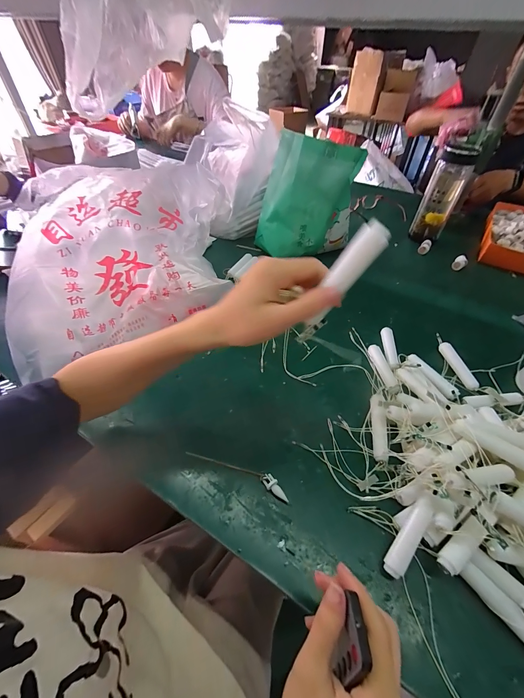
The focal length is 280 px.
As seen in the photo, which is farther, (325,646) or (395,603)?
(395,603)

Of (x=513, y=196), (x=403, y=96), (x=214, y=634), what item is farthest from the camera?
(x=403, y=96)

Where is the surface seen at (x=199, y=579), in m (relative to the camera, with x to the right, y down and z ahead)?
(-0.113, 0.415, 0.506)

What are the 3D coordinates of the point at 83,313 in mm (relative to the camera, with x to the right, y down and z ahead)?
(-265, -52, 423)

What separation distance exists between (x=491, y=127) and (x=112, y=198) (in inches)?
32.79

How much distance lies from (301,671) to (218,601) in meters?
0.39

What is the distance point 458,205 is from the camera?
77.5cm

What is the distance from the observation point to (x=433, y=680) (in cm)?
23.4

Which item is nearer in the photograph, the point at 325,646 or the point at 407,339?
the point at 325,646

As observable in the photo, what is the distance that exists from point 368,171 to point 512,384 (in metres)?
1.84

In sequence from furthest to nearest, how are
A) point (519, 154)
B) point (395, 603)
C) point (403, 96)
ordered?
point (403, 96) → point (519, 154) → point (395, 603)

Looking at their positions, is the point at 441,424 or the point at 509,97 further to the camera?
the point at 509,97

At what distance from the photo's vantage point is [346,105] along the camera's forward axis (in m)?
2.16

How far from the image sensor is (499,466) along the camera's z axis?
31.3 centimetres

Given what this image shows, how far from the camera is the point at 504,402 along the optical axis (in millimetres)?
394

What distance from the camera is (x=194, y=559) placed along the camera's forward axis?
0.53 metres

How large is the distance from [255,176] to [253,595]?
0.95 m

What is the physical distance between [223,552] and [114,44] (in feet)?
3.00

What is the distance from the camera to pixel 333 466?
353mm

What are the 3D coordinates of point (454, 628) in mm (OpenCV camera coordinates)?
(175, 255, 255)

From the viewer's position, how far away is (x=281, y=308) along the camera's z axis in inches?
8.84

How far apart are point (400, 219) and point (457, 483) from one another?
0.79 metres

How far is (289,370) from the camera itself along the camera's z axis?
46.2 cm
